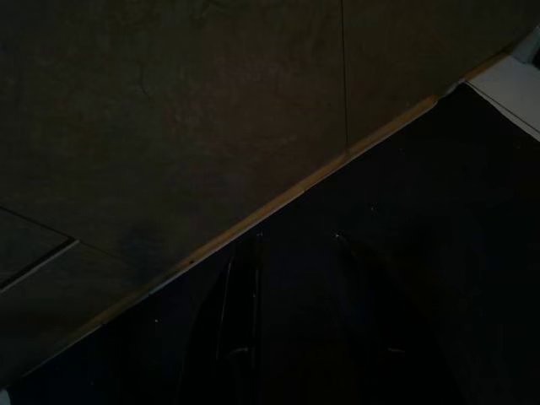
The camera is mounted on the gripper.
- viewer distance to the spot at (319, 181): 79.1 cm
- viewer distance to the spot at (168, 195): 58.1 cm
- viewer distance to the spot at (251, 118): 54.7 cm
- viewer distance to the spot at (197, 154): 54.3 cm
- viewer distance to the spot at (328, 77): 56.4 cm
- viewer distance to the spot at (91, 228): 54.4 cm
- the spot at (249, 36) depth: 43.3 cm
